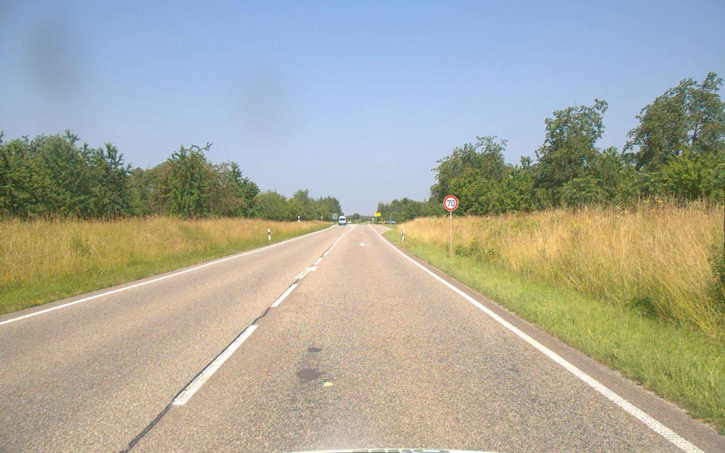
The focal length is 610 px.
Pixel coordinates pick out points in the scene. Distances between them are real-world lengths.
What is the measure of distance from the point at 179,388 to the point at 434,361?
2776mm

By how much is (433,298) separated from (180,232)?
20.6 m

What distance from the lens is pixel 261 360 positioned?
705cm

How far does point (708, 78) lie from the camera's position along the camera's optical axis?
166 ft

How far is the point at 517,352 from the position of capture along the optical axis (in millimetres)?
7404

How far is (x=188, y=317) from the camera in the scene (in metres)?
10.2

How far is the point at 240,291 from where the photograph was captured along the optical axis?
45.3 feet

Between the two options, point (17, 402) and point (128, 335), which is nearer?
point (17, 402)

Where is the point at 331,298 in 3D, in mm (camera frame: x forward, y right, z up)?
(12704, -773, -1496)

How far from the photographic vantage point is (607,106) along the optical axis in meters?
51.9

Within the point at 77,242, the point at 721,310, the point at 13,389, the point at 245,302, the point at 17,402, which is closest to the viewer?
the point at 17,402

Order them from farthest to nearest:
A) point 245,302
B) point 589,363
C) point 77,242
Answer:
point 77,242, point 245,302, point 589,363

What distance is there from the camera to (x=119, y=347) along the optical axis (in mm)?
7494

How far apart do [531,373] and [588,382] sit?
0.58m

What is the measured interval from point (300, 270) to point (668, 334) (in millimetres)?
13991

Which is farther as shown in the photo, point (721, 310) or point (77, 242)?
point (77, 242)

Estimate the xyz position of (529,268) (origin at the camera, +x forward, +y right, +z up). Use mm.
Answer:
(17315, 4564, -1234)

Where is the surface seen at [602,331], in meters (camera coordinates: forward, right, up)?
(8.25, 3.17, -1.40)

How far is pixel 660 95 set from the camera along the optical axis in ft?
170

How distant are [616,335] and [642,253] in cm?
377

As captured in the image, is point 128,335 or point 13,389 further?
point 128,335

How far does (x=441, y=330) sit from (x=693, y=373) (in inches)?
144

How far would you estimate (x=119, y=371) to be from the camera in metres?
6.42
